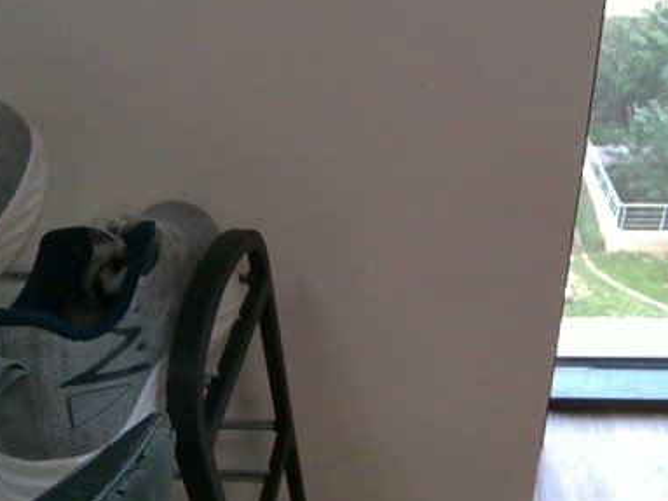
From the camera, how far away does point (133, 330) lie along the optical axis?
0.357m

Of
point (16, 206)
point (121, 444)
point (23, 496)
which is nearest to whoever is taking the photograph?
point (121, 444)

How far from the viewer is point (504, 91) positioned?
19.23 inches

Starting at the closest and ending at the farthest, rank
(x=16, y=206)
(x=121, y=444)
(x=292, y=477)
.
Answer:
(x=121, y=444) → (x=16, y=206) → (x=292, y=477)

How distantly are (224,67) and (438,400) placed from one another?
34.9cm

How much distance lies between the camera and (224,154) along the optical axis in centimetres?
53.1

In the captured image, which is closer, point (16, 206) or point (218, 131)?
point (16, 206)

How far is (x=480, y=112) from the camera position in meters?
0.498

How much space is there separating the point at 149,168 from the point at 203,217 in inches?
2.35

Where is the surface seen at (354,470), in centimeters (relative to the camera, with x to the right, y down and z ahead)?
(2.2, 22.4, 69.9)

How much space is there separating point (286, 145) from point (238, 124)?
0.038m

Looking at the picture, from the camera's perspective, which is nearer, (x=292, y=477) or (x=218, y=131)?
(x=218, y=131)

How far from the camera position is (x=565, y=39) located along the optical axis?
1.523 ft

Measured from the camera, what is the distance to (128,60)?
0.502 m

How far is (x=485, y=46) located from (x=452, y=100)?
44 millimetres

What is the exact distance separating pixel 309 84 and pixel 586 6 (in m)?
0.195

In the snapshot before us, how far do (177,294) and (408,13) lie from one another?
0.782 feet

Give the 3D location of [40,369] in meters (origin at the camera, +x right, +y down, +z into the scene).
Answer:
(-0.124, 0.051, 0.306)

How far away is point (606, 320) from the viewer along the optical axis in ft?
3.438

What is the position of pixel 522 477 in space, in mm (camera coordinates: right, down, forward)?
(194, 234, 690)

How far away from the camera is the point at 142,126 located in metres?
0.526

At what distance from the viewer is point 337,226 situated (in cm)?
55.5

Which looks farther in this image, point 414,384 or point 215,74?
point 414,384
